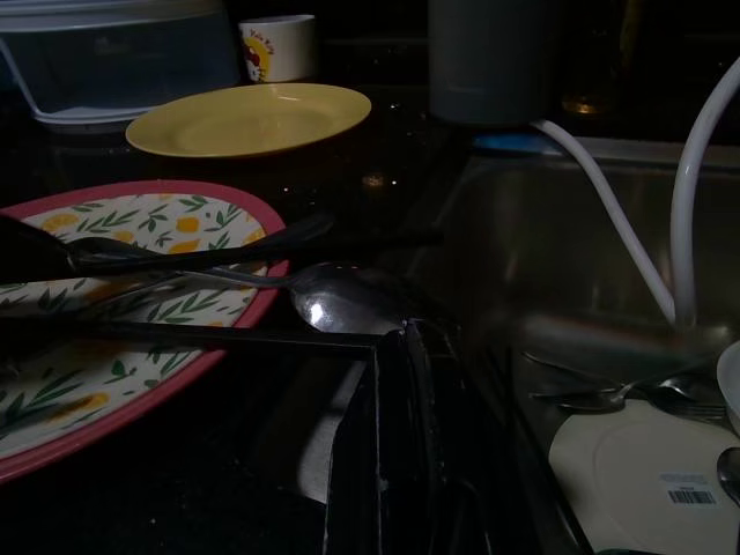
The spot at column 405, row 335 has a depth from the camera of 10 centimeters.
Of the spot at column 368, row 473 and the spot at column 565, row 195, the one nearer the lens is the spot at column 368, row 473.
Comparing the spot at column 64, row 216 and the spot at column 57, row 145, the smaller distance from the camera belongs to the spot at column 64, row 216.
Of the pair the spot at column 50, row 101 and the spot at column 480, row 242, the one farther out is the spot at column 50, row 101.
